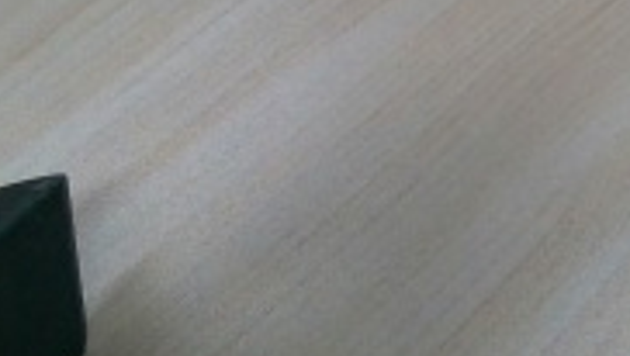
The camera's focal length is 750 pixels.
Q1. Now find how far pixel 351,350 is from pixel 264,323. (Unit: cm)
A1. 1.2 cm

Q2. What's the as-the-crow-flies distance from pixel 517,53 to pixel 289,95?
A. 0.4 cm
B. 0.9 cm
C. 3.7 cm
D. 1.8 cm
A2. C

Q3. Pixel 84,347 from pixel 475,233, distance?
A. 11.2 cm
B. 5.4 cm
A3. B

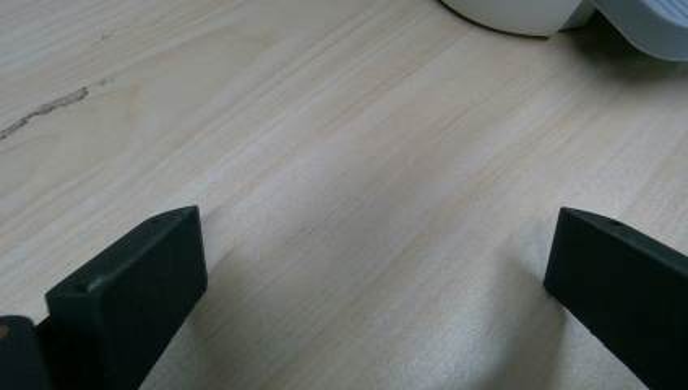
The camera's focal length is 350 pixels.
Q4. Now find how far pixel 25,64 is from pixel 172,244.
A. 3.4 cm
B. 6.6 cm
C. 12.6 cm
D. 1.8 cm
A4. C

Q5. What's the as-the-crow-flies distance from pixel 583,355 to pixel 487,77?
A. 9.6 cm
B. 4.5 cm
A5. A

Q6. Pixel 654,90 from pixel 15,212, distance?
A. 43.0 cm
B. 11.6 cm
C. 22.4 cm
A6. C

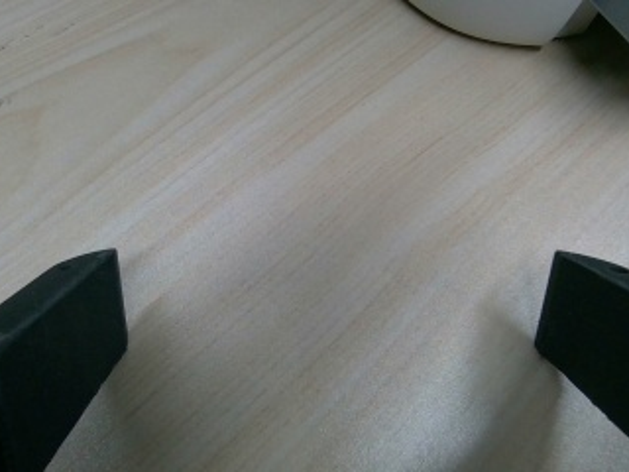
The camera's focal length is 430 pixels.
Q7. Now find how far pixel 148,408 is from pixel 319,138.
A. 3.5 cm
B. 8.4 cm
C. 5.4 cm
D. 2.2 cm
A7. B

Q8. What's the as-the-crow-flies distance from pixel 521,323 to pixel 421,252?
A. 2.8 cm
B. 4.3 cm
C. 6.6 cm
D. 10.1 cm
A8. A

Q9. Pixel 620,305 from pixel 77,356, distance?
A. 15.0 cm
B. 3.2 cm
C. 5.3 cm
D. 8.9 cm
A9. D

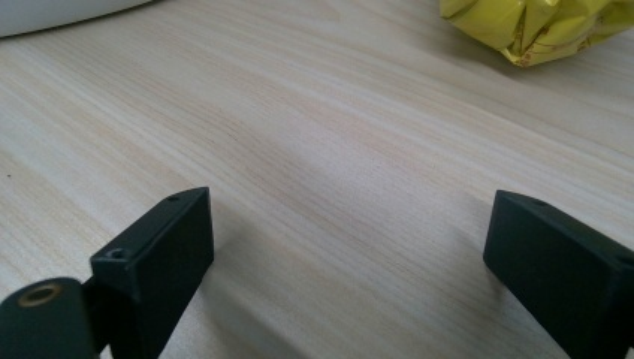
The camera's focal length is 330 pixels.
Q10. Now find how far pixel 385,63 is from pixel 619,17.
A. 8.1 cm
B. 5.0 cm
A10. A

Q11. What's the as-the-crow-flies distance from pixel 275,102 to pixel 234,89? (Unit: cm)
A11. 1.9 cm

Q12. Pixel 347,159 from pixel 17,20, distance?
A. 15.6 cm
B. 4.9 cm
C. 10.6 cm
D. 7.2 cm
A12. A

